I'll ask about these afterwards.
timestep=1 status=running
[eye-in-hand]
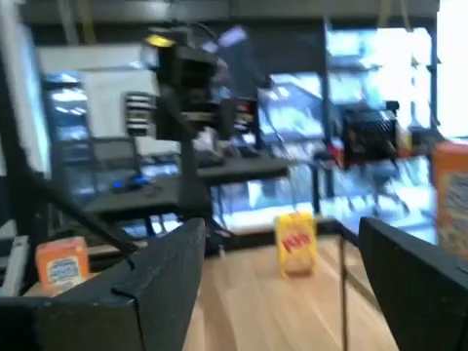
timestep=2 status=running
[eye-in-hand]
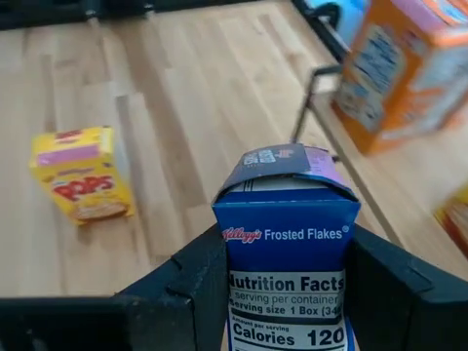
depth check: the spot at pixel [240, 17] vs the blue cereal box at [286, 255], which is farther spot at pixel [240, 17]
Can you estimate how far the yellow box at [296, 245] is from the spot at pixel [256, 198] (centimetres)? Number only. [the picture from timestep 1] 340.9
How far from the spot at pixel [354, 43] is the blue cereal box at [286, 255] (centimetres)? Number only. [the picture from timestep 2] 23.9
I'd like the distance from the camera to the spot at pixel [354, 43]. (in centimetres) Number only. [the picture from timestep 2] 26.2
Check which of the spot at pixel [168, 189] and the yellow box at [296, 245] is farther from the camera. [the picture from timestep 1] spot at pixel [168, 189]
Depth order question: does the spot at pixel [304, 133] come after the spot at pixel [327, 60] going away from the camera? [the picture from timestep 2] Nope
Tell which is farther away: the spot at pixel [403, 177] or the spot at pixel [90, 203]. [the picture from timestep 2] spot at pixel [90, 203]
